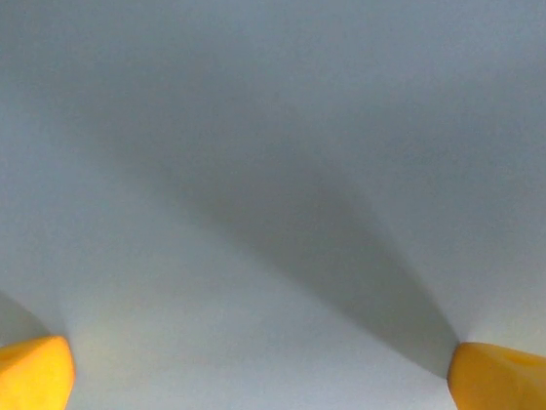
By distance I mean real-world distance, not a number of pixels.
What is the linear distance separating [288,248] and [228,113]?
3.1 cm

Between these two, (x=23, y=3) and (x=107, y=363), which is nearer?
(x=23, y=3)

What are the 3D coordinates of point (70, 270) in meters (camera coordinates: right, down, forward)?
(-0.046, 0.015, 0.085)

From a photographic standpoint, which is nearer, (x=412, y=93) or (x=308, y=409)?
(x=412, y=93)

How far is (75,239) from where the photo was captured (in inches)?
3.26

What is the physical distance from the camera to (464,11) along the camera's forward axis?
0.230ft

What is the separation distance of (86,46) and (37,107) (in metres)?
0.016

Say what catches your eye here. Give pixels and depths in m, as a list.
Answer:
- sheet [265, 176]: 0.079 m

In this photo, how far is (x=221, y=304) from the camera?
8.7 centimetres

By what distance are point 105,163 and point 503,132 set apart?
80 millimetres

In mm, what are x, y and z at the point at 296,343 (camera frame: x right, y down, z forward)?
(6, 33, 90)

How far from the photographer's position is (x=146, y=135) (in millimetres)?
76

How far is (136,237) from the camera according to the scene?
0.272 feet

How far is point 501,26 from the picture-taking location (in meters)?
0.071

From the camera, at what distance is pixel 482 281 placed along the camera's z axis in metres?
0.086

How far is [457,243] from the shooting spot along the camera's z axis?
8.3 cm

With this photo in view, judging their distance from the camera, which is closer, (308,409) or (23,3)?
(23,3)
